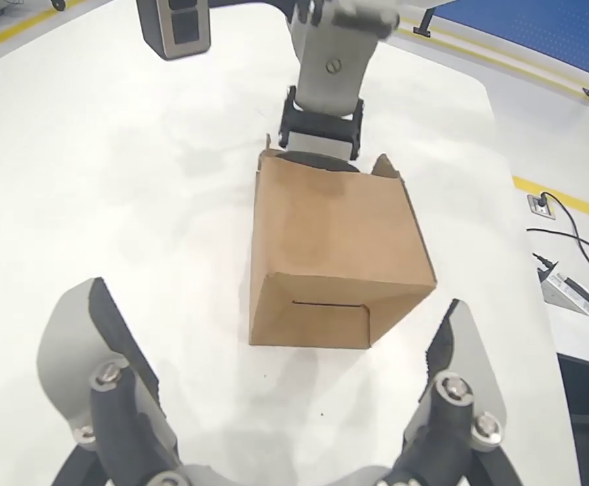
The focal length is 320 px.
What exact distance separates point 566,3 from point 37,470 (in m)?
3.706

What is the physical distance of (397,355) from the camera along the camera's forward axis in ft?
0.668

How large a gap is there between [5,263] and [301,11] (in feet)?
0.760

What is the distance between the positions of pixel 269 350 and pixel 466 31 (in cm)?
350.0

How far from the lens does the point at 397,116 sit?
1.378 ft

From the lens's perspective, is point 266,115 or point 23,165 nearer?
point 23,165

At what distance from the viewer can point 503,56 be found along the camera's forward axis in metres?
2.786

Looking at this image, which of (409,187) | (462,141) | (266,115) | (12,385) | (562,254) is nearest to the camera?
(12,385)

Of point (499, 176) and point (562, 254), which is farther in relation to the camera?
point (562, 254)

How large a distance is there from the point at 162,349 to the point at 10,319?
91mm

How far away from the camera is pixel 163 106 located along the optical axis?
1.094 feet

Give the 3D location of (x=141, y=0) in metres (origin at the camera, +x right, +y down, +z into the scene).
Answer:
(-0.084, -0.134, 0.182)

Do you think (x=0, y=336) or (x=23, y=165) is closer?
(x=0, y=336)

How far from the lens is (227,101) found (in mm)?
361

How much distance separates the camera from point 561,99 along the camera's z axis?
7.964 ft

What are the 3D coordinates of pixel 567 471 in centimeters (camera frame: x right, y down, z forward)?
(17.6, 14.3, 17.3)

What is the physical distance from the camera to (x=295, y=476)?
0.479ft

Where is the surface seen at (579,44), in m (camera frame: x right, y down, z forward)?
(2.308, -1.617, 2.588)

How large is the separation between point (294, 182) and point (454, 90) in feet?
1.538

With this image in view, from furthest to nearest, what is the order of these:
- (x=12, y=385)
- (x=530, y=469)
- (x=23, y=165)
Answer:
(x=23, y=165)
(x=530, y=469)
(x=12, y=385)

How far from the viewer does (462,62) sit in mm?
2502

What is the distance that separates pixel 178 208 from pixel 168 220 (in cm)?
1.4

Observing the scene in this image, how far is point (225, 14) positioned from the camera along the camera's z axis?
51.9 cm
